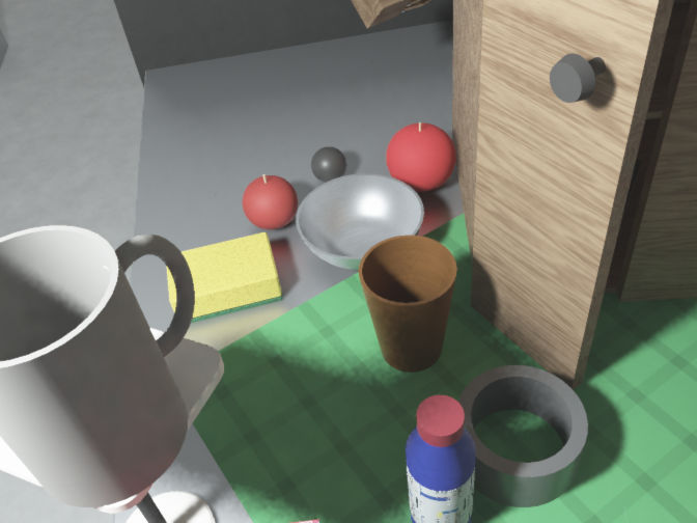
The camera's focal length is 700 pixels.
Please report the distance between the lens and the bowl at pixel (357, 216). 776 mm
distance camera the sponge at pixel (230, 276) 691 mm
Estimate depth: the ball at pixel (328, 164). 806 mm
